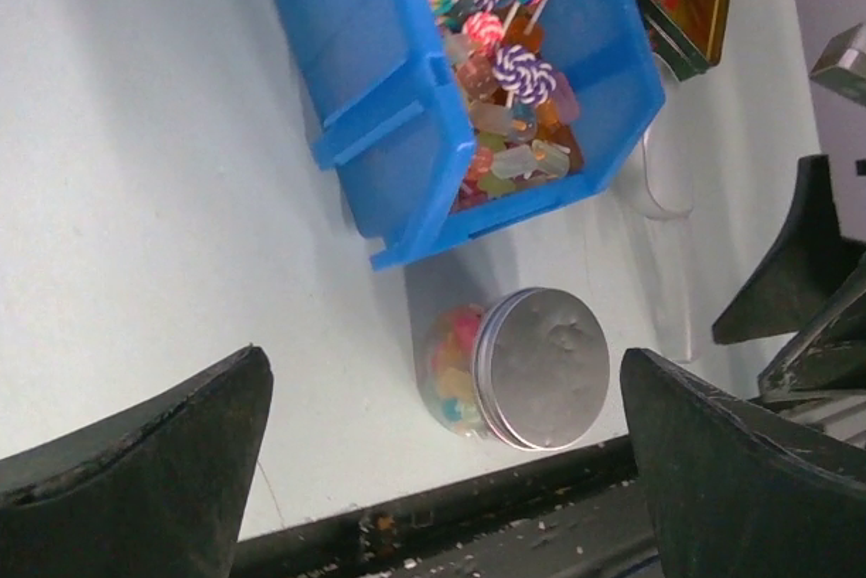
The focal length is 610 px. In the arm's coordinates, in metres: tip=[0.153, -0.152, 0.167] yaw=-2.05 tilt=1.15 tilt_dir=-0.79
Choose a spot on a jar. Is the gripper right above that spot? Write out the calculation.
Jar: at (514, 364)
Where the gripper would land: (237, 379)
Error right in the image ~ 0.114 m
Error up in the image ~ 0.008 m
Image right, in the arm's axes = (cos(yaw), sin(yaw)) = (cos(-2.05), sin(-2.05)) = (-0.461, -0.887)
Image up, in the arm's axes = (-sin(yaw), cos(yaw)) = (0.887, -0.461)
Move = error right * image right + error up * image up = 0.114 * (-0.461, -0.887) + 0.008 * (0.887, -0.461) = (-0.045, -0.105) m
Target = tip + move = (0.153, -0.152) + (-0.045, -0.105) = (0.108, -0.257) m
Length of the move = sqrt((-0.045)**2 + (-0.105)**2) = 0.114 m
Lined up (within 0.02 m)? 0.114 >= 0.02, so no
